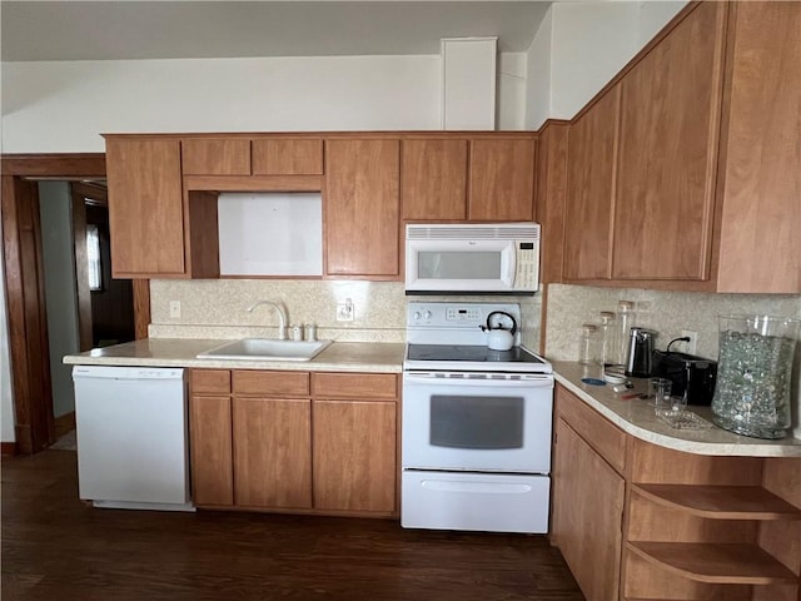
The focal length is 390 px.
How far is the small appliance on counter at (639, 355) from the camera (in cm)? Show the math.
Opposite edges: (643, 327), (637, 377)
Actual span ~ 23.7 cm
Apparent span = sqrt((643 - 637)**2 + (377 - 327)**2) = 50 px
Distance = focal length * actual span / apparent span = 390 * 23.7 / 50 = 184.9 cm
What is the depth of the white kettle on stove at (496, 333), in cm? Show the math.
Opposite edges: (498, 310), (498, 351)
Actual span ~ 25.8 cm
Apparent span = 351 - 310 = 41 px
Distance = focal length * actual span / apparent span = 390 * 25.8 / 41 = 245.4 cm
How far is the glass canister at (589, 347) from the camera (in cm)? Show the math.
Opposite edges: (589, 323), (587, 365)
Actual span ~ 23.4 cm
Apparent span = sqrt((589 - 587)**2 + (365 - 323)**2) = 42 px
Distance = focal length * actual span / apparent span = 390 * 23.4 / 42 = 217.3 cm
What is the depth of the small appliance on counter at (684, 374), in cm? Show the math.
Opposite edges: (651, 373), (717, 373)
Actual span ~ 24.7 cm
Apparent span = 717 - 651 = 66 px
Distance = focal length * actual span / apparent span = 390 * 24.7 / 66 = 146.0 cm
